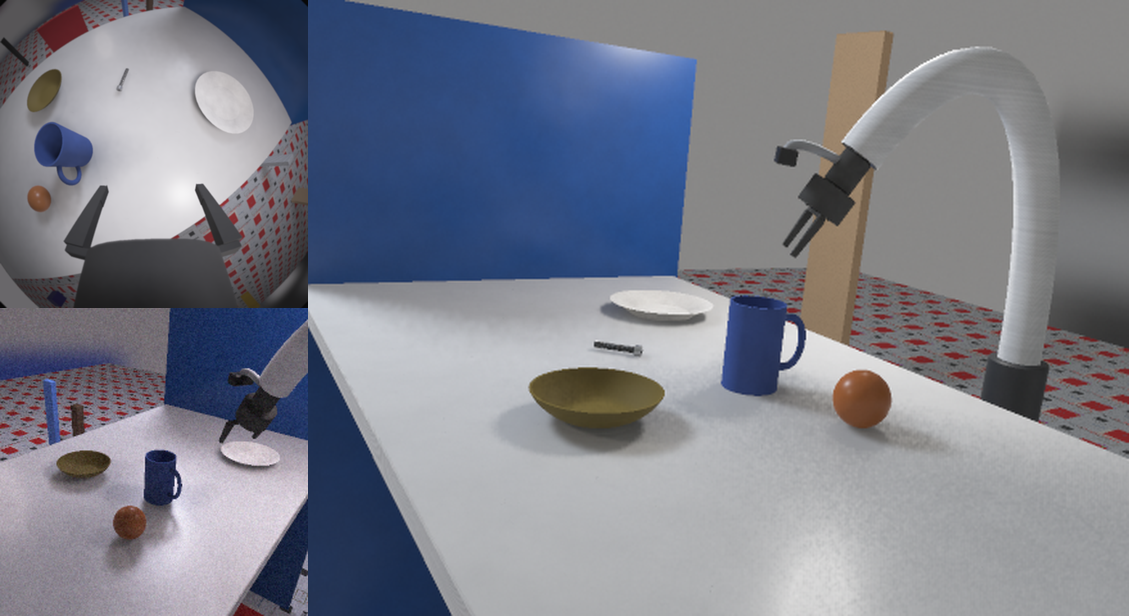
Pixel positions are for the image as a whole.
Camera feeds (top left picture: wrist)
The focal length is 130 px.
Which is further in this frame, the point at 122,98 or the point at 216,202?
the point at 122,98

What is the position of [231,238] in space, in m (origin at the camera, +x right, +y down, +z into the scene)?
(0.048, 0.052, 0.060)

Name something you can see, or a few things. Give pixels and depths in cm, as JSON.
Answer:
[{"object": "bolt", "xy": [123, 79], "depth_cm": 28.0}, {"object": "bowl", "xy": [44, 90], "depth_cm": 28.0}, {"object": "mug", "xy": [70, 152], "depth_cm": 18.3}, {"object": "ball", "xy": [39, 198], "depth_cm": 20.5}, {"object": "plate", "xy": [224, 102], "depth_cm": 29.2}]

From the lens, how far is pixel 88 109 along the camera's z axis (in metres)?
0.282

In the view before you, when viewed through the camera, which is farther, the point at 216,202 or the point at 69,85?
the point at 69,85

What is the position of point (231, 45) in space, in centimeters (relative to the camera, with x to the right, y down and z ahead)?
(30.0, -41.7, 32.6)

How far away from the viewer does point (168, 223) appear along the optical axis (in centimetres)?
26.5

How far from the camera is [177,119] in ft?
0.940

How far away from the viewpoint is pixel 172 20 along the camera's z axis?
329 millimetres

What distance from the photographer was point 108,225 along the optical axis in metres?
0.259

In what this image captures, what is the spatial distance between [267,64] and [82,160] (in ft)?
2.151

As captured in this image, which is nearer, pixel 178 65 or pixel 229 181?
pixel 229 181

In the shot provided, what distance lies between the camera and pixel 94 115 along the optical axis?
0.281 m

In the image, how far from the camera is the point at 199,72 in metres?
0.302

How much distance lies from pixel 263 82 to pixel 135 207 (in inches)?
22.81

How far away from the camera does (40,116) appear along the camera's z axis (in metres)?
0.276

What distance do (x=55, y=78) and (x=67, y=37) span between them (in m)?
1.241

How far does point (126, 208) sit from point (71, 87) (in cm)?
34.6
